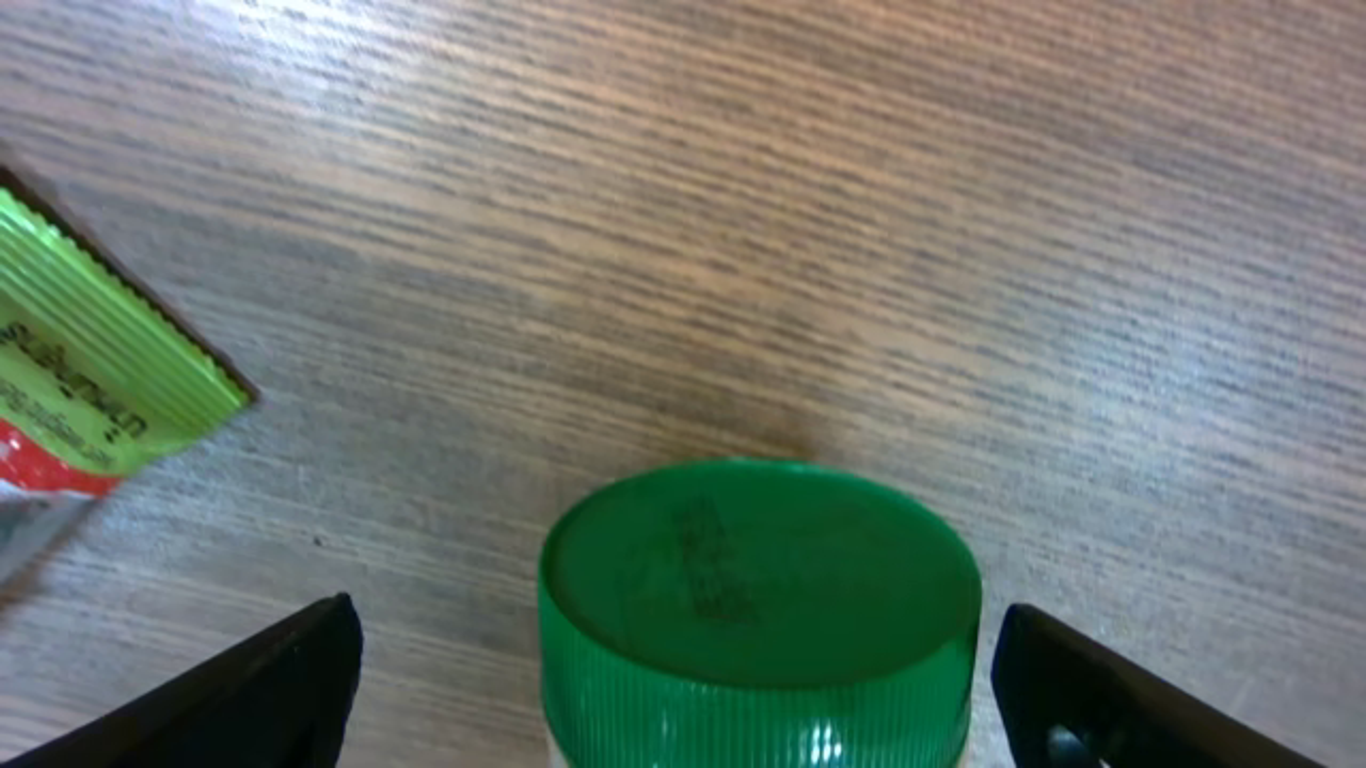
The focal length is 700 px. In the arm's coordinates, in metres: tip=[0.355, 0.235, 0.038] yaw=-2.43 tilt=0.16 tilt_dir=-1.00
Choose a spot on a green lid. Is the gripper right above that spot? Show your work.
Green lid: at (760, 589)
Going straight down, the gripper lands at: (675, 636)
Gap right in the image ≈ 0.012 m
Gap up in the image ≈ 0.006 m
Image right, in the arm's axes = (cos(yaw), sin(yaw)) = (cos(-2.43), sin(-2.43)) = (-0.757, -0.653)
Image up, in the arm's axes = (-sin(yaw), cos(yaw)) = (0.653, -0.757)
Move = gap right × image right + gap up × image up = 0.012 × (-0.757, -0.653) + 0.006 × (0.653, -0.757) = (-0.005, -0.012) m
New position = tip + move = (0.355, 0.235) + (-0.005, -0.012) = (0.350, 0.223) m
Length of the move = √((-0.005)² + (-0.012)²) = 0.013 m
Lined up (within 0.02 m)? 0.013 < 0.02, so yes
